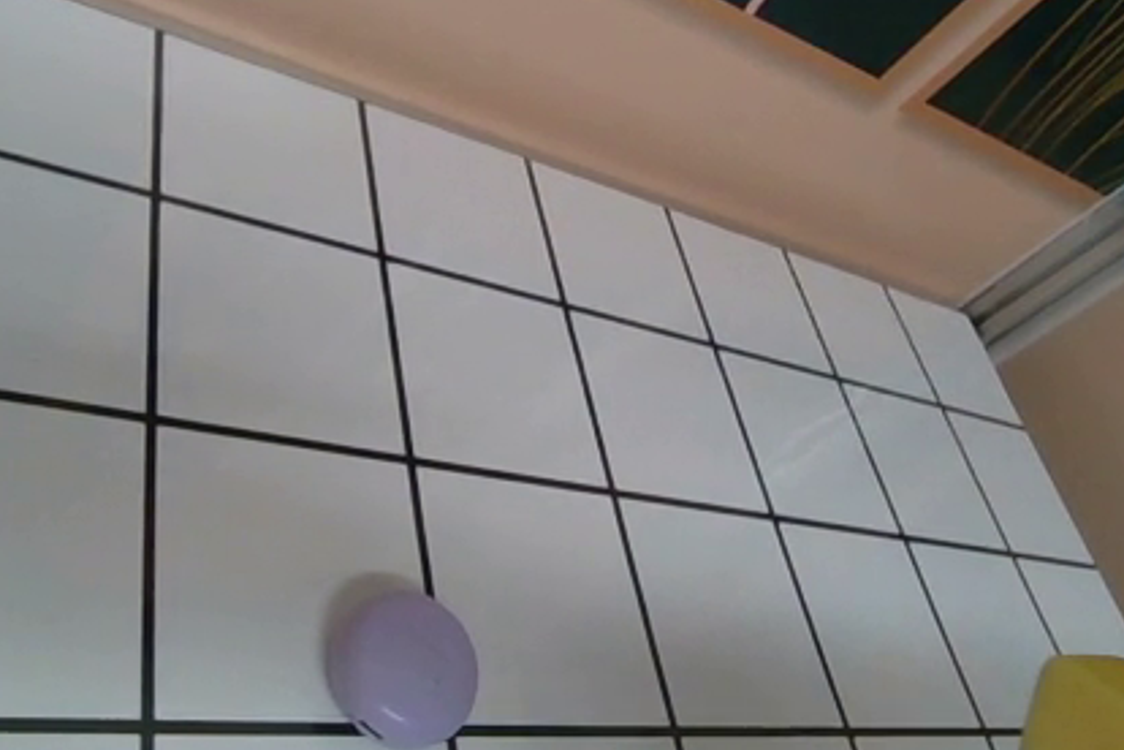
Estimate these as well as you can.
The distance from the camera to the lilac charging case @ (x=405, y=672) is 33cm.
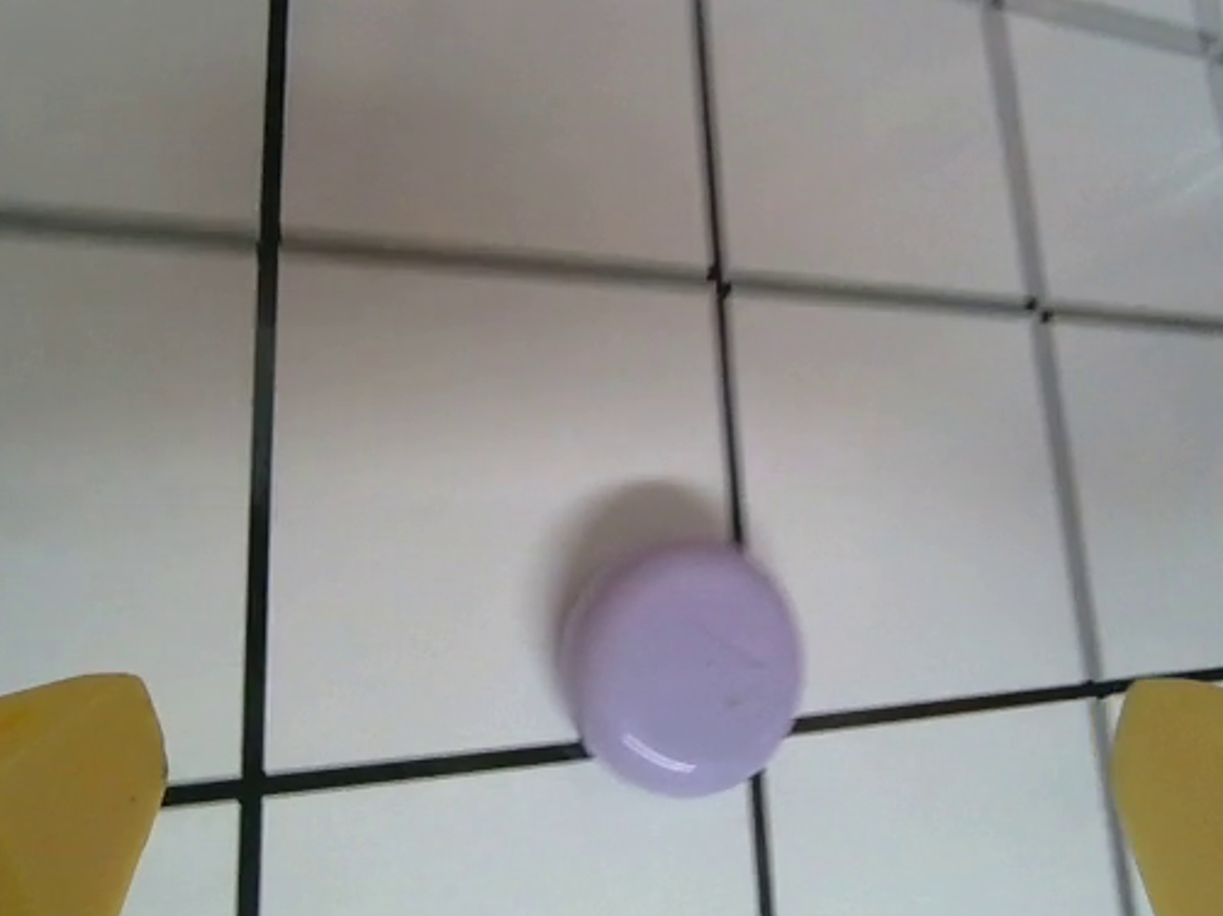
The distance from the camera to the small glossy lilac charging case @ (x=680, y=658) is 18cm.
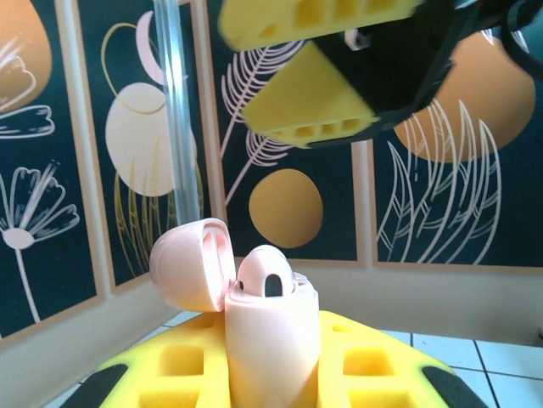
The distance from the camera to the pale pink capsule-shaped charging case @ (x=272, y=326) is 6cm.
